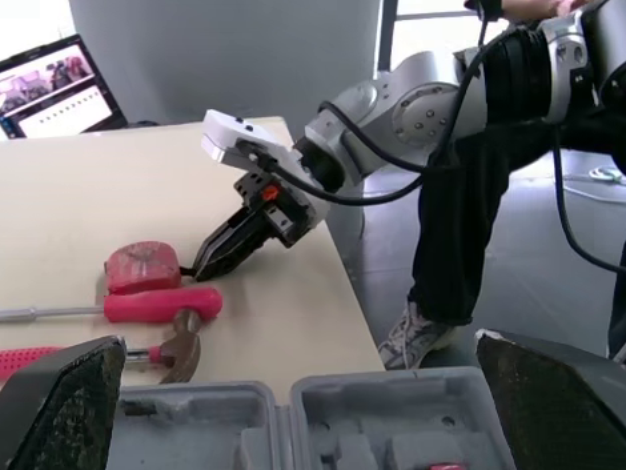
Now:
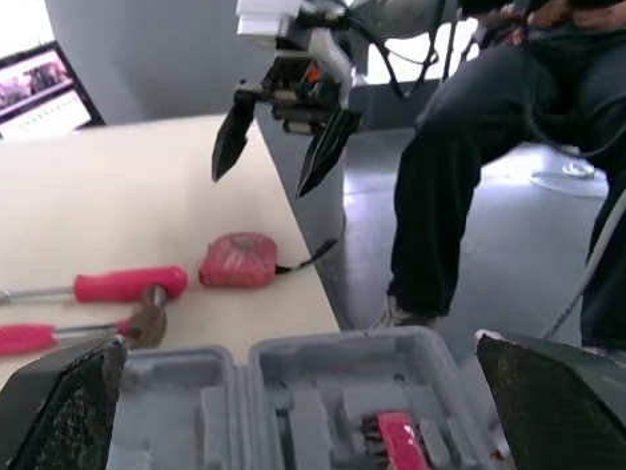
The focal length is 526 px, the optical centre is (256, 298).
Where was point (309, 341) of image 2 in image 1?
[354, 379]
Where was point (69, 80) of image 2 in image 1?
[91, 74]
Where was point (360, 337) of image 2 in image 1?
[408, 377]
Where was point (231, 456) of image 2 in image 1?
out of view
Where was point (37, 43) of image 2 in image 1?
[59, 36]
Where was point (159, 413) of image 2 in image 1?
[196, 454]
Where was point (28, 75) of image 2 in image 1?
[51, 69]
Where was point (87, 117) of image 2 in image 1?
[108, 113]
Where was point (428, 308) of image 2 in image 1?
[449, 317]
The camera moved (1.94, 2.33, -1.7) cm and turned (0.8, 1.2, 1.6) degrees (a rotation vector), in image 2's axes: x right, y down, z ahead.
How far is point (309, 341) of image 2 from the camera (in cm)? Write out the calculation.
In image 1: (354, 379)
Lens distortion: small
Corrected for the turn = (354, 379) rotated by (-0.8, -1.2, -1.6) degrees = (345, 384)
Shift in y = 384 − 341 = 43 px
Pixels from centre = 384 − 298 = 86 px
Depth = (focal length × move down − pixels from centre × move ahead) / shift = (526 × 2.33 − 86 × (-1.7)) / 43 = (1225.58 − (-146.2)) / 43 = 1371.78 / 43 = 31.9 cm
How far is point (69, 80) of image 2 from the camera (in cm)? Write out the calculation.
In image 1: (91, 74)
Lens distortion: small
Corrected for the turn = (91, 74) rotated by (-0.8, -1.2, -1.6) degrees = (74, 86)
Shift in y = 86 − 80 = 6 px, too small to triangulate
Estimated depth ≈ 108.7 cm
